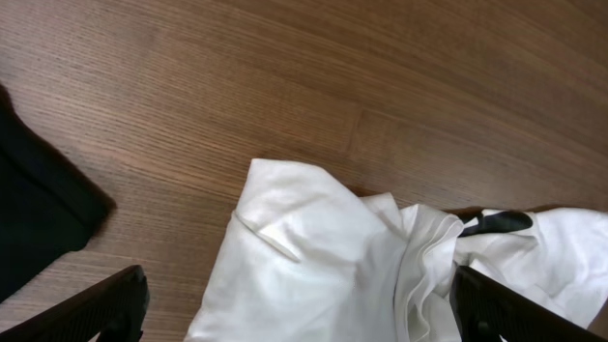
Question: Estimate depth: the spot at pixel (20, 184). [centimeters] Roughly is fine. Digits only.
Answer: 18

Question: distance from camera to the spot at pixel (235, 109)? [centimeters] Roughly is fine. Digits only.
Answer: 23

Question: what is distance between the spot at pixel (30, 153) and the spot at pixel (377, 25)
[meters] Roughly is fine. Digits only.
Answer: 0.27

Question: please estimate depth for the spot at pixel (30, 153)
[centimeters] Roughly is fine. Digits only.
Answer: 19

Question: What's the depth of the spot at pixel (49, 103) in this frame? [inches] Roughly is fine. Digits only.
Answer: 8

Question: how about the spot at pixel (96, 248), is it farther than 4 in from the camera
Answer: yes

